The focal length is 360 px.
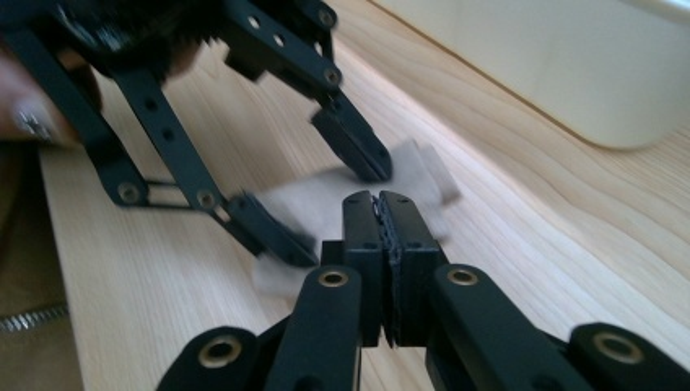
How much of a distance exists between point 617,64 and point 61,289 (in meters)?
0.277

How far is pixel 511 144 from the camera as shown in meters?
0.185

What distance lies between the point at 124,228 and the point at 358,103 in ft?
0.493

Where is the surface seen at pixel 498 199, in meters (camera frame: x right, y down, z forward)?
(0.075, 0.002, 0.171)

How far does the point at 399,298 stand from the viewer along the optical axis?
68 mm

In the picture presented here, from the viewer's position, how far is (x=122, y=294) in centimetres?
17.3

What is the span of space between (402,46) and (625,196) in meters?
0.153

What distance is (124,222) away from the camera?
0.194 meters

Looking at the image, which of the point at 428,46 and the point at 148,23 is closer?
the point at 148,23

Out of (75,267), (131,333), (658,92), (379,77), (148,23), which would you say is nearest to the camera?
(148,23)

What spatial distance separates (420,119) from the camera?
202mm

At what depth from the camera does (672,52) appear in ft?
0.405

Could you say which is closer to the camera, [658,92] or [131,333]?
[658,92]

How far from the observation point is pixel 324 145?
20.2cm

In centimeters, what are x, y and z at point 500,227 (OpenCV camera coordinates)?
(7.2, 1.5, 16.4)

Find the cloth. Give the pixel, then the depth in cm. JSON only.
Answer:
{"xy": [326, 202], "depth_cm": 15.2}

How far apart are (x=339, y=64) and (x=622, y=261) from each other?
0.617 ft

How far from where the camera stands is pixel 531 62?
17.5 cm
